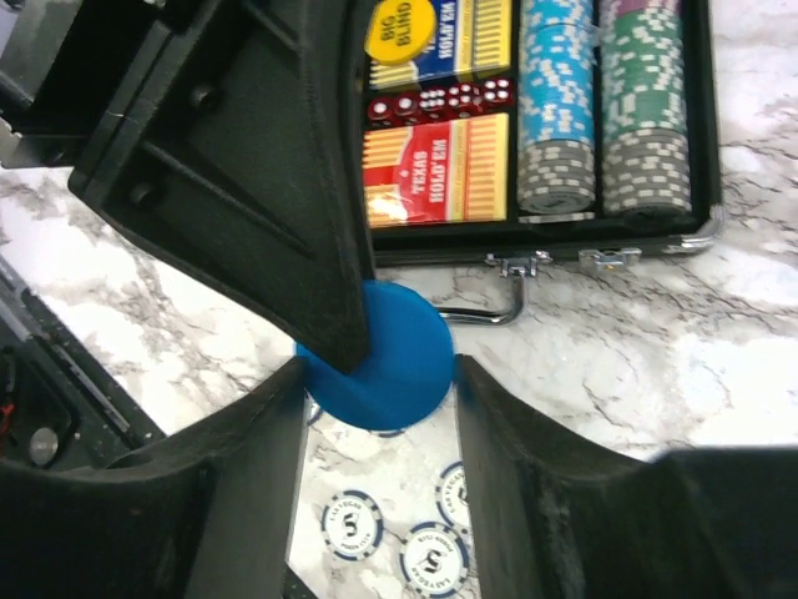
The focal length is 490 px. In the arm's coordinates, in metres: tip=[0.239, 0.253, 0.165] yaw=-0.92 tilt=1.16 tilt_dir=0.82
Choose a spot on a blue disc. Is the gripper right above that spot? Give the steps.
Blue disc: pixel (400, 383)
Spot straight below the gripper: (382, 366)
Error right in the picture ≈ 0.005 m
Error up in the picture ≈ -0.005 m
Picture right, in the arm's axes = (cos(yaw), sin(yaw)) = (cos(-0.92), sin(-0.92)) = (0.606, -0.796)
Picture up, in the arm's axes = (-sin(yaw), cos(yaw)) = (0.796, 0.606)
Move = error right × picture right + error up × picture up = 0.005 × (0.606, -0.796) + (-0.005) × (0.796, 0.606) = (-0.001, -0.007) m
Target = tip + move = (0.239, 0.253) + (-0.001, -0.007) = (0.238, 0.246) m
Distance to move = √((-0.001)² + (-0.007)²) = 0.007 m
Lined up (within 0.02 m)? 0.007 < 0.02, so yes
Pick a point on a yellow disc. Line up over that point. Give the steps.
Yellow disc: pixel (403, 24)
Spot straight below the gripper: (382, 366)
Error right in the picture ≈ -0.030 m, after correcting for the viewing angle (in raw pixels, the point is right of the landing spot)
Error up in the picture ≈ 0.236 m
Picture right, in the arm's axes = (cos(yaw), sin(yaw)) = (cos(-0.92), sin(-0.92)) = (0.606, -0.796)
Picture up, in the arm's axes = (-sin(yaw), cos(yaw)) = (0.796, 0.606)
Move = error right × picture right + error up × picture up = -0.030 × (0.606, -0.796) + 0.236 × (0.796, 0.606) = (0.170, 0.167) m
Target = tip + move = (0.239, 0.253) + (0.170, 0.167) = (0.409, 0.420) m
Distance to move = √(0.170² + 0.167²) = 0.238 m
Lined up before the move (within 0.02 m)? 0.238 ≥ 0.02, so no
